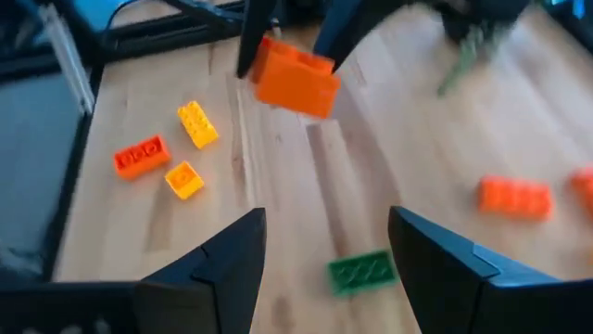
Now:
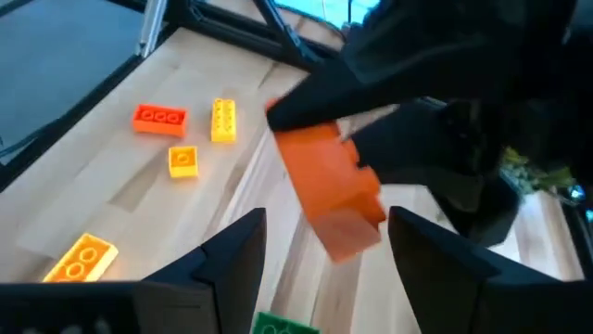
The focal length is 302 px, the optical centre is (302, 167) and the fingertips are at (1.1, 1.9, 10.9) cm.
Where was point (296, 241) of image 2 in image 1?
[325, 191]
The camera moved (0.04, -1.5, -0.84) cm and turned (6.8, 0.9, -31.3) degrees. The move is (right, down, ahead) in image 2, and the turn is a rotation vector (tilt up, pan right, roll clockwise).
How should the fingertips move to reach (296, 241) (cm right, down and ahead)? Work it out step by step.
Same point in image 1: (325, 191)
Lens distortion: small
Corrected for the turn = (325, 191) rotated by (-6.8, -0.9, 31.3) degrees = (295, 233)
Disparity in y = 233 - 241 = -8 px, too small to triangulate
Depth by eye ≈ 35.7 cm
Right of the camera = (x - centre x) * depth / focal length = (296 - 302) * 35.7 / 302 = -0.7 cm
Down from the camera = (y - centre y) * depth / focal length = (241 - 167) * 35.7 / 302 = 8.7 cm
From the fingertips = (right, down, depth) - fingertips = (-0.7, 8.7, 35.7) - (1.1, 1.9, 10.9) = (-1.8, 6.8, 24.8) cm
If I closed now, would that point be between the fingertips? no
